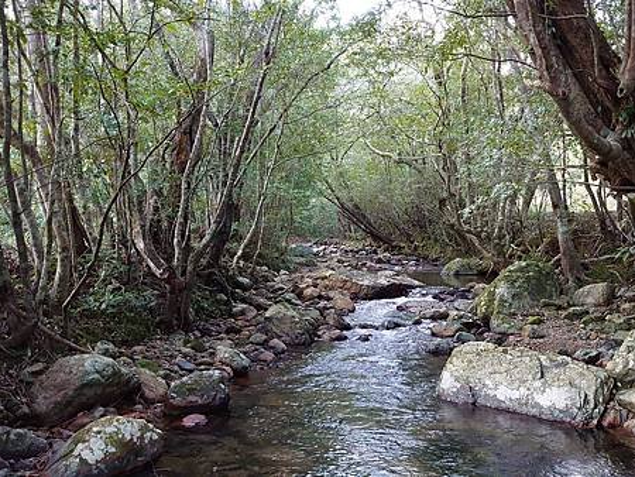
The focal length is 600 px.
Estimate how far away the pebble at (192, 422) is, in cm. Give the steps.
Edge pixels: (180, 423), (208, 419)
Actual size: about 30.6 cm
Size in the image = sqrt((208 - 180)^2 + (423 - 419)^2) = 28 px
Depth = focal length * actual size / size in the image = 600 * 30.6 / 28 = 655.7 cm
